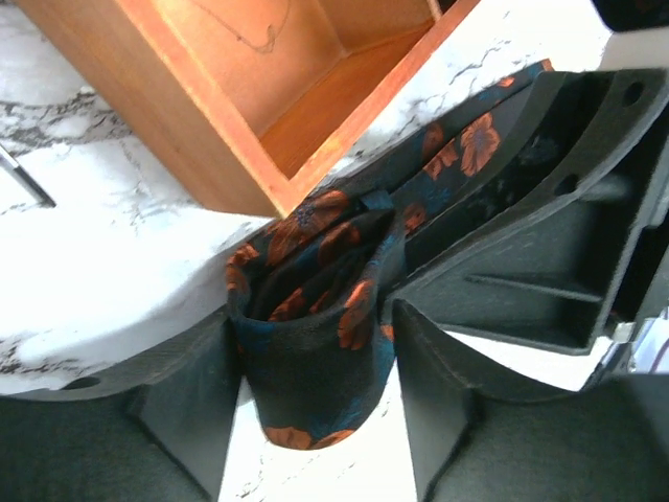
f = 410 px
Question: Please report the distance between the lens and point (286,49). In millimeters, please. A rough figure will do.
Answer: 148

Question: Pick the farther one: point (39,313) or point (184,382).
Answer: point (39,313)

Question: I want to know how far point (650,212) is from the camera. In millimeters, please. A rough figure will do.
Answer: 131

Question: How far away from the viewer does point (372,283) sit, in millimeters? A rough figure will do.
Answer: 131

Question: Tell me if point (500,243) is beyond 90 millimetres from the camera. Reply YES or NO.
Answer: YES

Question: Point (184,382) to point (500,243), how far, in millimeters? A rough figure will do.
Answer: 113

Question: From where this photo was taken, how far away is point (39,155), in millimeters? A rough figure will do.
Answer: 107

